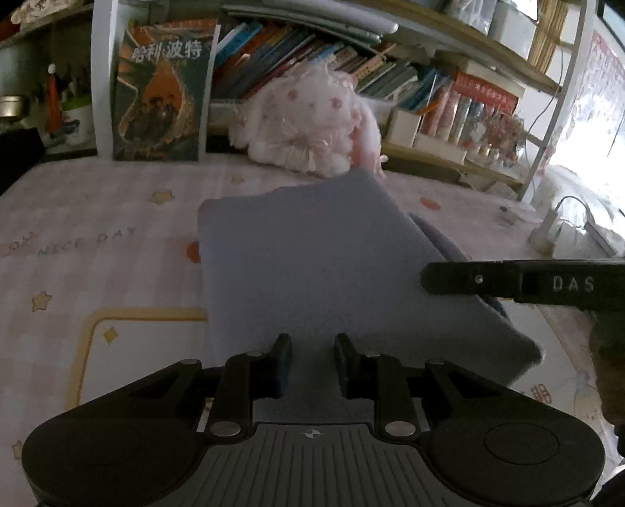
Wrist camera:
[request] Which sits further from the lens, the fluffy pink plush @ 313,122 or the surface at 405,150? Format: JSON
[reply] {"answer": "surface at 405,150"}
[request] Check: the pink cartoon-print bedsheet @ 93,242 nearer than 500 mm to camera? Format: JSON
[reply] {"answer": true}
[request] What's the distance to the surface at 494,96 from the camera position, in mm? Format: JSON
[reply] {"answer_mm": 529}
[request] How much distance separates the camera from the surface at 106,70, in mm? Format: JSON
[reply] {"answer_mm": 324}
[request] Is the surface at 196,114 more than 600 mm from where the picture was taken? Format: JSON
[reply] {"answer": false}
[request] Taking the surface at 520,295 as the closer one, how much farther is the surface at 218,185, in mm? Format: JSON
[reply] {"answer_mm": 277}
[request] Less than 500 mm between the lens and the surface at 257,182? Format: JSON
[reply] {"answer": true}
